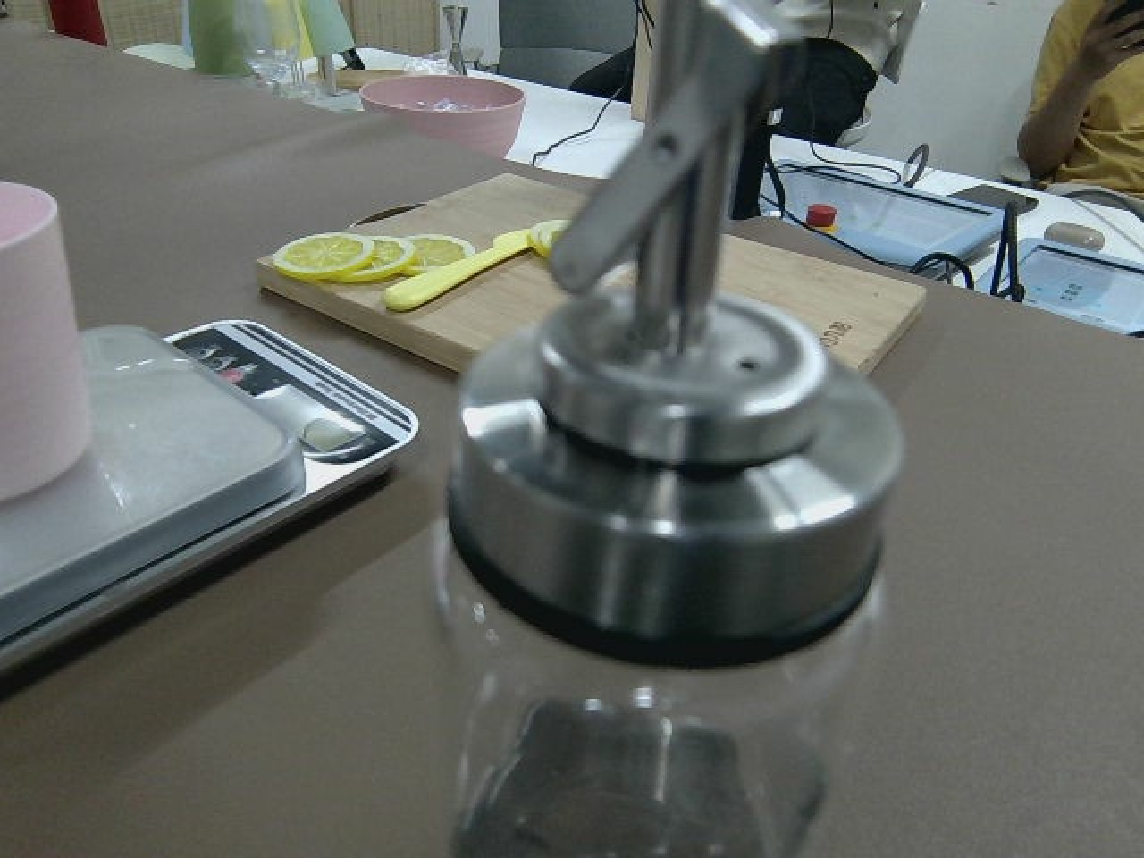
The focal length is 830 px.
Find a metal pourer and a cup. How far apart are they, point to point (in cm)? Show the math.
Metal pourer: pixel (672, 474), depth ≈ 8.3 cm
Cup: pixel (45, 412), depth ≈ 25.7 cm
Gap in the image plane ≈ 17.5 cm
Depth gap = 25.7 - 8.3 = 17.4 cm
Distance = √(gap in the image plane² + depth gap²) = √(17.5² + 17.4²) = 24.7 cm
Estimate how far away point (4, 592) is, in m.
0.234
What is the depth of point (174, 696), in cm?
25.1
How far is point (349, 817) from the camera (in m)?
0.222
